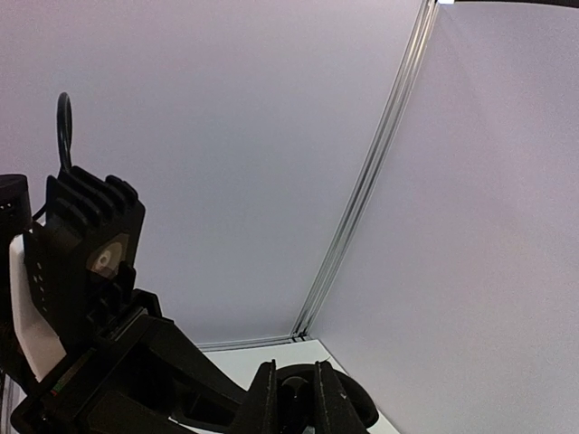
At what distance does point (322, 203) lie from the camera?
0.687 metres

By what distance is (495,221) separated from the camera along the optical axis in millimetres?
464

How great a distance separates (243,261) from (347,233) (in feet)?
0.854

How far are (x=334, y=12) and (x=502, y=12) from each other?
36.2 centimetres

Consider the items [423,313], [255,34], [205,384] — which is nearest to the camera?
[205,384]

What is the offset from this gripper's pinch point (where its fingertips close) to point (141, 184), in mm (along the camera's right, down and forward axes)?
(-247, -104, 373)

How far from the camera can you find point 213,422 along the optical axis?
12.8cm

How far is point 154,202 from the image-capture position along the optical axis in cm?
49.2

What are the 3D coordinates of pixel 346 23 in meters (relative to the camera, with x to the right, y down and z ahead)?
(0.109, -0.381, 0.520)

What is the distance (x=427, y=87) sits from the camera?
60.2 centimetres

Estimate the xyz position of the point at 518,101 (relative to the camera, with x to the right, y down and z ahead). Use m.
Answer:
(0.417, -0.210, 0.431)

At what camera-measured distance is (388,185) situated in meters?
0.670

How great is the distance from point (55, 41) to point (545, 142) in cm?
78.5

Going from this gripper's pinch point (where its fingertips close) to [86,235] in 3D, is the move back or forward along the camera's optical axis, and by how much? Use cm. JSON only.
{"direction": "back", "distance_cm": 2.8}

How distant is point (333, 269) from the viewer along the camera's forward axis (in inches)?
30.11

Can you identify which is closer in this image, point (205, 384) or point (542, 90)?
point (205, 384)

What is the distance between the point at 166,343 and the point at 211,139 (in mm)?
428

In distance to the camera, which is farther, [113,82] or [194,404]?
[113,82]

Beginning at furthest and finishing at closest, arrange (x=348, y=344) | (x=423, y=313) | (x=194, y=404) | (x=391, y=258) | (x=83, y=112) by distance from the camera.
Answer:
(x=348, y=344), (x=391, y=258), (x=423, y=313), (x=83, y=112), (x=194, y=404)

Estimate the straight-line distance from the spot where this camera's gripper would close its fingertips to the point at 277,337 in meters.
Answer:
0.756

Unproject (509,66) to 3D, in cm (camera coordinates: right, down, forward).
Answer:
(42.0, -28.8, 44.0)

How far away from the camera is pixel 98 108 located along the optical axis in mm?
380

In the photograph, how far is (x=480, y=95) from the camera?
495mm

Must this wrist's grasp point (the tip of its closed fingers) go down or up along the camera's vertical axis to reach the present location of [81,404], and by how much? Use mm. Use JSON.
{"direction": "down", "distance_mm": 17}

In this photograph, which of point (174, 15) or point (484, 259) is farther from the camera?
point (484, 259)

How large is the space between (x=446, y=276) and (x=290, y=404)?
542 mm

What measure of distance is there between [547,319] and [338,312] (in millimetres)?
491
